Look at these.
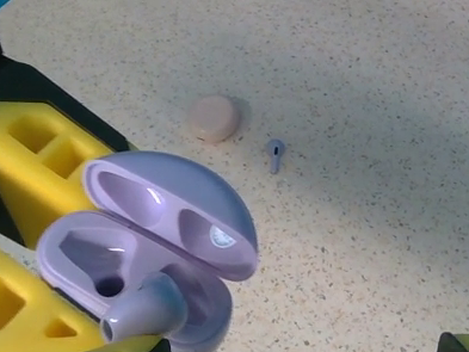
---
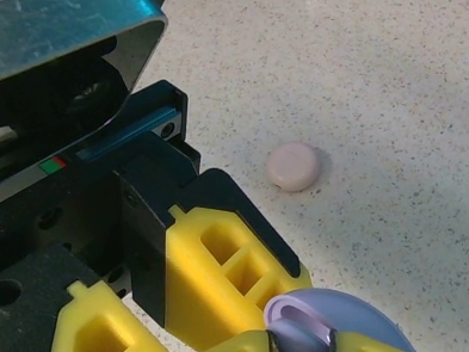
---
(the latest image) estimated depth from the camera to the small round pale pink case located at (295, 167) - 41.7 centimetres
